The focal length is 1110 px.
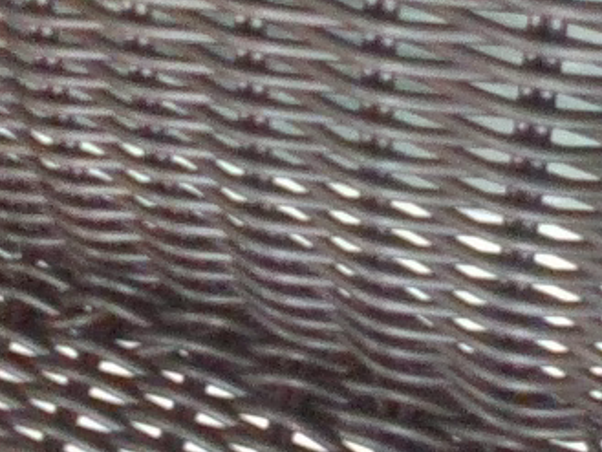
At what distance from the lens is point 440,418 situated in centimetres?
19.6

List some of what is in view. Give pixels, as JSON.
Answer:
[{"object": "woven wall", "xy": [280, 72]}]

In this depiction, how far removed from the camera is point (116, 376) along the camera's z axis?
0.707 feet

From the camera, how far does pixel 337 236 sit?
190 mm

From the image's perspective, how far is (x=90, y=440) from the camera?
0.700 ft

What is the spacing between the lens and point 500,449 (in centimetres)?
19.1
